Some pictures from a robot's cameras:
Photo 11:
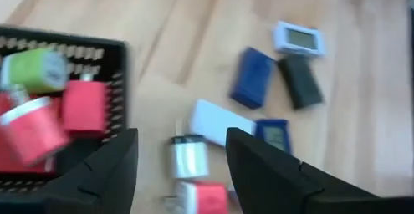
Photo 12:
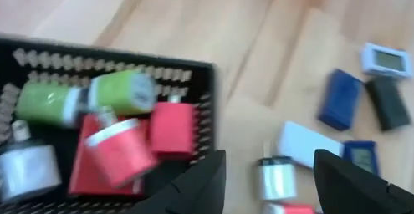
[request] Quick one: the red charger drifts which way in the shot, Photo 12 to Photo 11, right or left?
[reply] Left.
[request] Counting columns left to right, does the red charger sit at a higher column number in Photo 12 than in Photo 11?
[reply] Yes.
